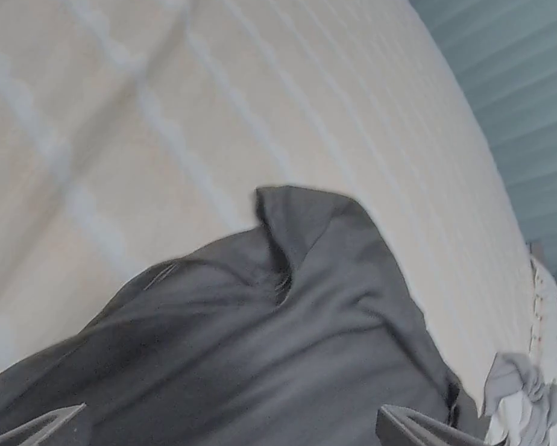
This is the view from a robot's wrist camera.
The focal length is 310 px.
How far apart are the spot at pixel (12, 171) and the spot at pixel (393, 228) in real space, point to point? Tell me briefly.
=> Roughly 35.7 cm.
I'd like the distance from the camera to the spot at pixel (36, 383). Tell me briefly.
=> About 10.5 cm.
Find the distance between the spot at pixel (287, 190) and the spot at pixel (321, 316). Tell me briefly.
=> Around 10.0 cm.
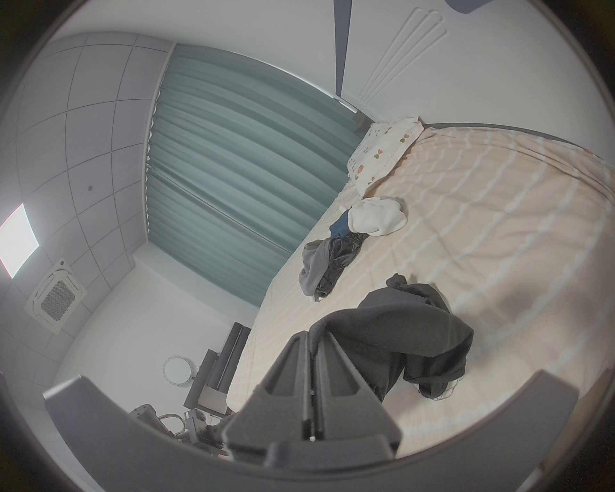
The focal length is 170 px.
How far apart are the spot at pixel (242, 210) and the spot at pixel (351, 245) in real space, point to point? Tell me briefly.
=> Roughly 171.7 cm.
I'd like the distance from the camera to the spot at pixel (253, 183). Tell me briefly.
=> About 172.1 cm.
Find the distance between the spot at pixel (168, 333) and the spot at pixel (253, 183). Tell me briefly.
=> Around 293.4 cm.
